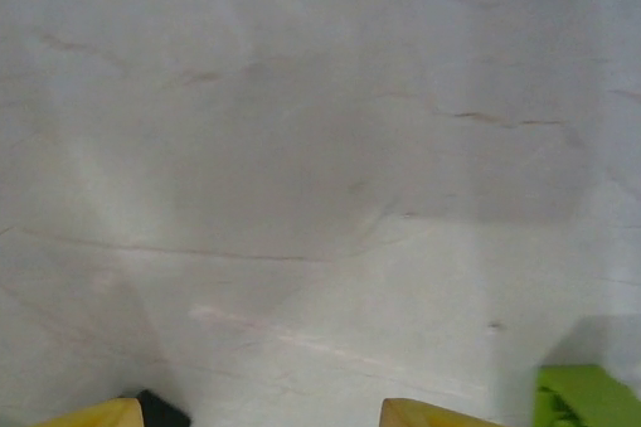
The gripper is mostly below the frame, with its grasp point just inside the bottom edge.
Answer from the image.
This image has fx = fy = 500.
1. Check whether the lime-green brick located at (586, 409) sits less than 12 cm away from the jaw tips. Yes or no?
yes
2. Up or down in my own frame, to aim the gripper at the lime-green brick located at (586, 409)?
down
